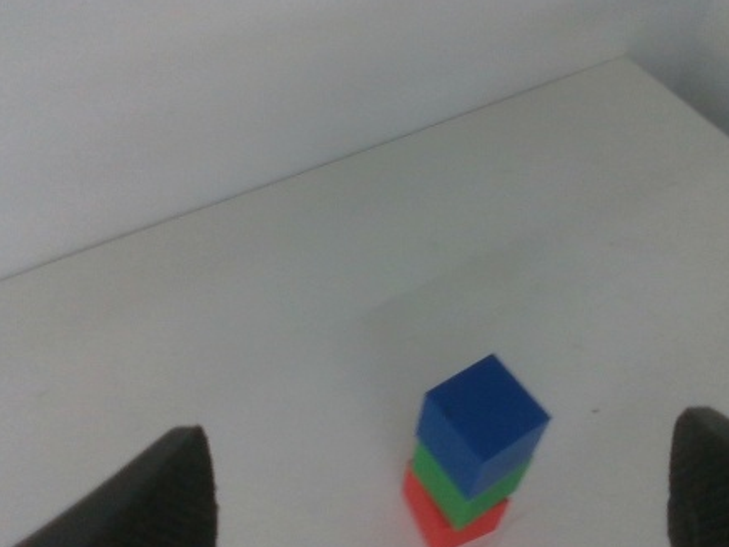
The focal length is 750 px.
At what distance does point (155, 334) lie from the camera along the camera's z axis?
632 millimetres

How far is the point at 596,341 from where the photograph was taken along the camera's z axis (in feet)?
2.076

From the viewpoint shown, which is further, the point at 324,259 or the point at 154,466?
the point at 324,259

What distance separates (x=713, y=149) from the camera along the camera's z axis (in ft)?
2.626

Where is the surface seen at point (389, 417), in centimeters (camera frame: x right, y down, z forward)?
(1.9, 11.2, 58.5)

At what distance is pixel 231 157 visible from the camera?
673 mm

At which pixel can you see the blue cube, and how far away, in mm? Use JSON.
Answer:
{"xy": [486, 424], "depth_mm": 394}

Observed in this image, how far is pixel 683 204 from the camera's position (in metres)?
0.744

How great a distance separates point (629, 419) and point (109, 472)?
0.391m

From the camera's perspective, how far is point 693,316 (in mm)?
650

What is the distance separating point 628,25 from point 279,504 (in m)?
0.657

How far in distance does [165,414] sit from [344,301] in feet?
0.563

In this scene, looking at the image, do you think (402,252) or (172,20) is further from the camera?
(402,252)

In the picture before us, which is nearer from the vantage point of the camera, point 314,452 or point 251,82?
point 314,452

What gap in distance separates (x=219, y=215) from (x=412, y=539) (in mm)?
351

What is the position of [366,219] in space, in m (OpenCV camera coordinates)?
(0.002, -0.051, 0.719)

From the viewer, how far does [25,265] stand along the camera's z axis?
64.7 cm

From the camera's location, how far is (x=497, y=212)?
2.392 ft
